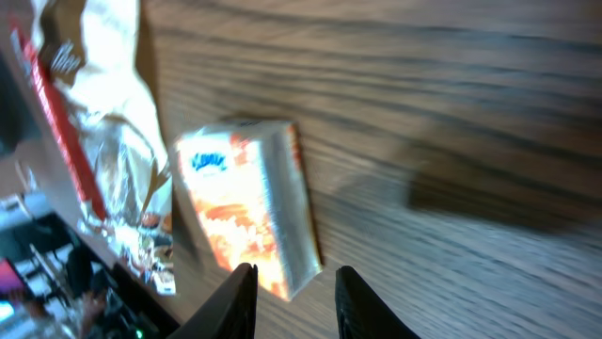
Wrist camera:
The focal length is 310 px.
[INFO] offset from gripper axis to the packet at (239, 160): Left: 2.1 centimetres, then up: 2.8 centimetres.
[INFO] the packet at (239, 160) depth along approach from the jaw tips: 2.9 centimetres.
